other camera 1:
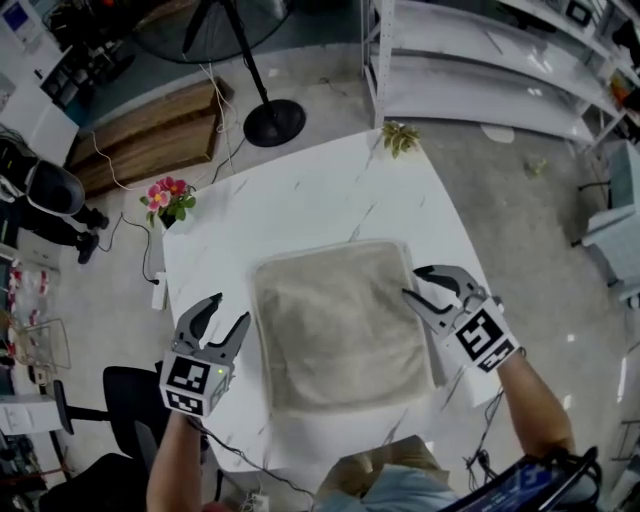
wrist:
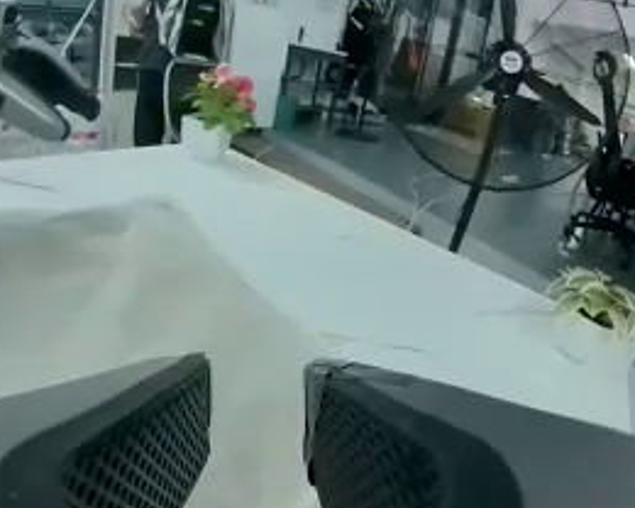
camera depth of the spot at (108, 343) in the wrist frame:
22.0 cm.
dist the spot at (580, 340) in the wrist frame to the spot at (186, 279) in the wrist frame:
34.6 cm.
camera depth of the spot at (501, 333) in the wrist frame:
33.7 cm.
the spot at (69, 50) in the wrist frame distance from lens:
224.1 cm.
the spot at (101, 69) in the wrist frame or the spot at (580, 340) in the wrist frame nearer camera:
The spot at (580, 340) in the wrist frame.
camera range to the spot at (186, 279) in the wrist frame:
30.0 cm.
